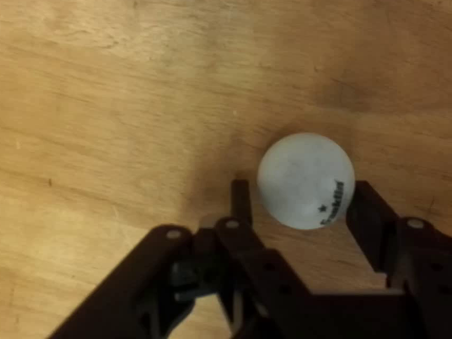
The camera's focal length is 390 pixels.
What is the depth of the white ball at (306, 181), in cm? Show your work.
Real size ≈ 3.9 cm
Edge pixels: (257, 181), (354, 181)
Size in the image = 354 - 257 = 97 px
Distance = focal length · real size / size in the image = 390 · 3.9 / 97 = 15.7 cm
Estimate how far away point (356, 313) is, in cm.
8.9
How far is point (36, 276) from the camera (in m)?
0.189
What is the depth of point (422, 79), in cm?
17.7
